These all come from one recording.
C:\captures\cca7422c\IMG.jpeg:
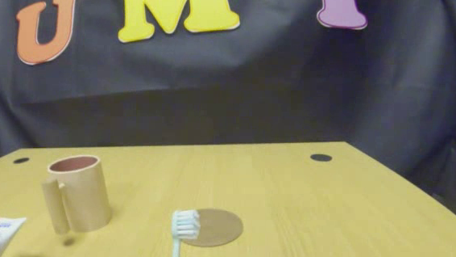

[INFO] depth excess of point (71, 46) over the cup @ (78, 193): 45.5 centimetres.
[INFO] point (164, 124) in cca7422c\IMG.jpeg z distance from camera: 75.4 centimetres.
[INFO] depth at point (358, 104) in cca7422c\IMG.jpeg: 69.6 centimetres.
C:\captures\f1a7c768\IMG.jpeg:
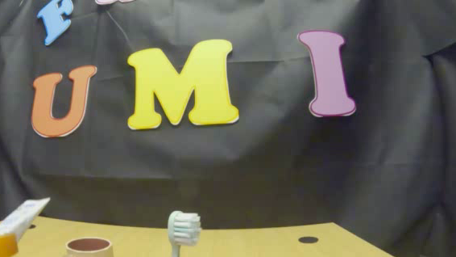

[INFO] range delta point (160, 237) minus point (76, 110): -19.7 centimetres.
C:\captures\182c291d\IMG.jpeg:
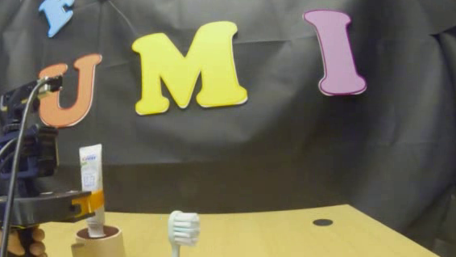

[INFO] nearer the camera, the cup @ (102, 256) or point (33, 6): The cup @ (102, 256).
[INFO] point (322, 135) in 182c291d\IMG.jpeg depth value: 73.0 centimetres.
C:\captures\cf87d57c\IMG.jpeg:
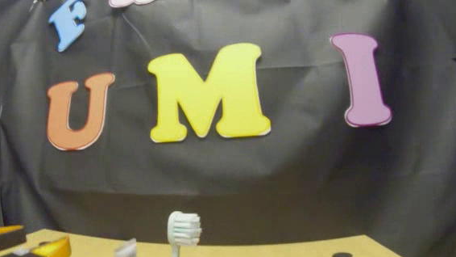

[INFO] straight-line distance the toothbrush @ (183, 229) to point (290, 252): 62.0 centimetres.
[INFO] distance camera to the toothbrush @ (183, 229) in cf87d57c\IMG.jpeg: 13.4 centimetres.
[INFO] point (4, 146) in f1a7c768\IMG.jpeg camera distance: 78.8 centimetres.
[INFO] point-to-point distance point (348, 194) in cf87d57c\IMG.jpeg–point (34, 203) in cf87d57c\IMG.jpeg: 114.3 centimetres.
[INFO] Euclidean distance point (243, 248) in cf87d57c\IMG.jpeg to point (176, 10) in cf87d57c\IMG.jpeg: 93.9 centimetres.
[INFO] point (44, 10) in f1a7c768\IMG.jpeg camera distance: 96.6 centimetres.
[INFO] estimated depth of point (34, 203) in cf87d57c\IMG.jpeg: 79.2 centimetres.
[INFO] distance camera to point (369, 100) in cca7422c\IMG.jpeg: 68.5 centimetres.
